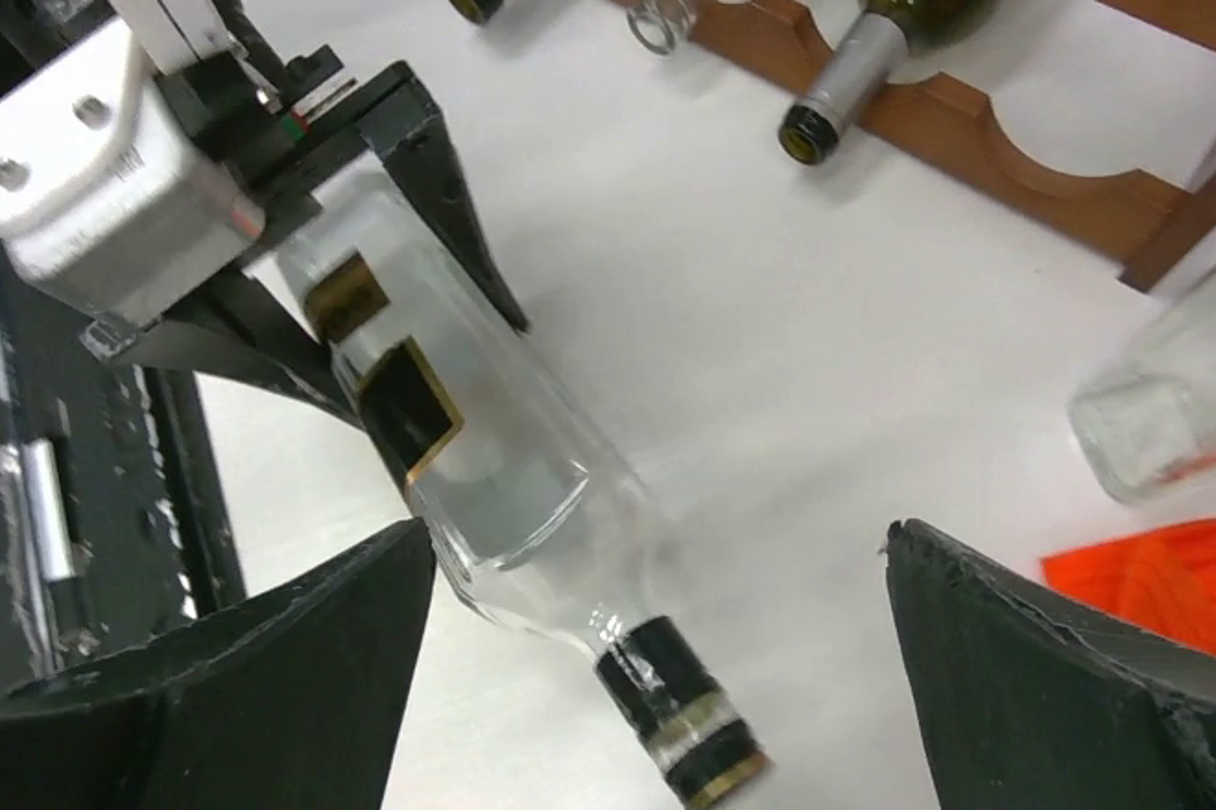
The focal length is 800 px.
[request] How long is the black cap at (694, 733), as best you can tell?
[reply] Measured along its longest side, the black cap at (694, 733) is about 2.1 in.
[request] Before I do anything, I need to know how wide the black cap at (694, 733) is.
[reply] For the black cap at (694, 733), the width is 1.1 in.
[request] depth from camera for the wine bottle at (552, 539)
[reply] From the viewpoint of this photo, the wine bottle at (552, 539) is 9.3 in away.
